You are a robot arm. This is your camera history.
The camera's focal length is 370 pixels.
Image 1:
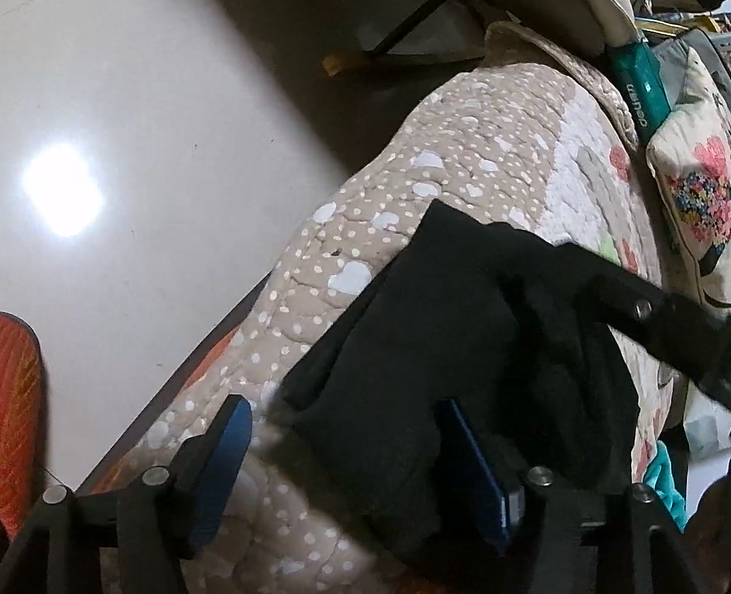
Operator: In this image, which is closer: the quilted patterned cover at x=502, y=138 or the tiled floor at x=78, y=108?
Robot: The quilted patterned cover sits closer.
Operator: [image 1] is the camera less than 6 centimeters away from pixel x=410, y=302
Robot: nope
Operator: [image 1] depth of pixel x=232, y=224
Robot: Looks like 43.4 centimeters.
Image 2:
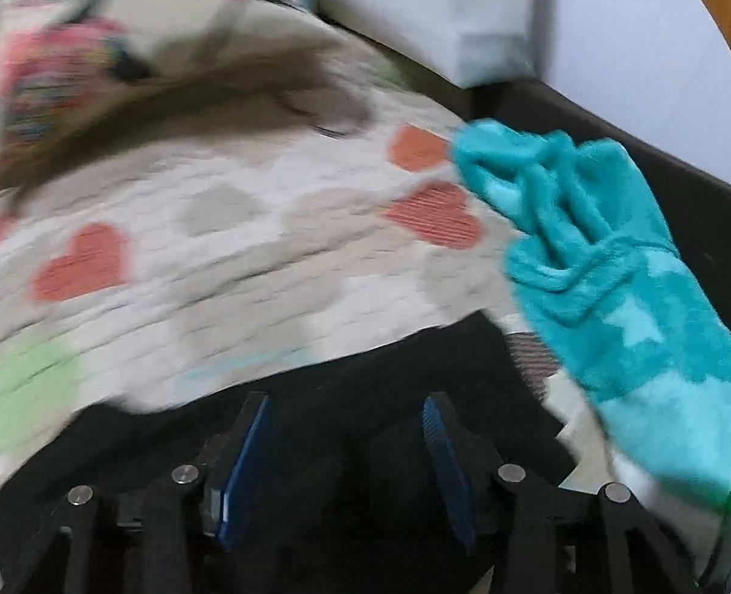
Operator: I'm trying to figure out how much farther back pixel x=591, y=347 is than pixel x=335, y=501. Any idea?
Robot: Depth difference is 7.9 centimeters.
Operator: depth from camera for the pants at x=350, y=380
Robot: 22.8 centimeters, roughly.
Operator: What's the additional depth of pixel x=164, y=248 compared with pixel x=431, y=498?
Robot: It's 5.6 centimeters farther away.
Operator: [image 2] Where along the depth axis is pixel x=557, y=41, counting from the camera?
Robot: 43.1 centimeters, roughly.
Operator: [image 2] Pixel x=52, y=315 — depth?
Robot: I'd say 19.9 centimeters.
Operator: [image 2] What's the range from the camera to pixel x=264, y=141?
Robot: I'd estimate 33.4 centimeters.
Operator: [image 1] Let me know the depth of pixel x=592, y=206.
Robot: Roughly 24.7 centimeters from the viewpoint.
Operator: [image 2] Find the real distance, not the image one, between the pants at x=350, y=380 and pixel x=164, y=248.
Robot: About 17.2 centimeters.
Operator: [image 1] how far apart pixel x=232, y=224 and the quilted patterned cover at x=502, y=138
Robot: About 33.5 centimeters, straight-line.
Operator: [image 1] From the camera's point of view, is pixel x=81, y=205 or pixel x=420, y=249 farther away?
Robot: Pixel x=81, y=205, I'd say.
